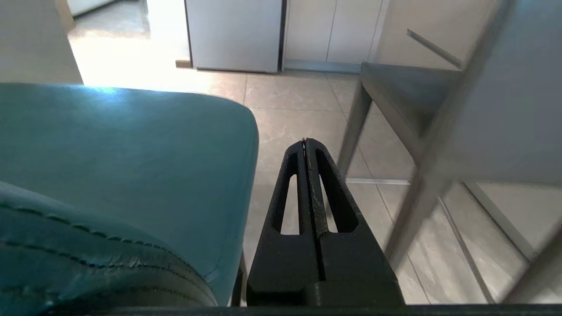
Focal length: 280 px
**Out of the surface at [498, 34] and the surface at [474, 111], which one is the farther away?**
Between the surface at [498, 34] and the surface at [474, 111], the more distant from the lens is the surface at [474, 111].

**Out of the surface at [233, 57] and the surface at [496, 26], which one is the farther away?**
Between the surface at [233, 57] and the surface at [496, 26], the more distant from the lens is the surface at [233, 57].

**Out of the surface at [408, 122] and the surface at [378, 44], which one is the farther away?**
Between the surface at [408, 122] and the surface at [378, 44], the more distant from the lens is the surface at [378, 44].

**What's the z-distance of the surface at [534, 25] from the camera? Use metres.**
From where the picture was taken, the surface at [534, 25] is about 0.308 m away.

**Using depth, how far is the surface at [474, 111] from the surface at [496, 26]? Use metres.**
The surface at [496, 26] lies at a distance from the surface at [474, 111] of about 0.105 m.

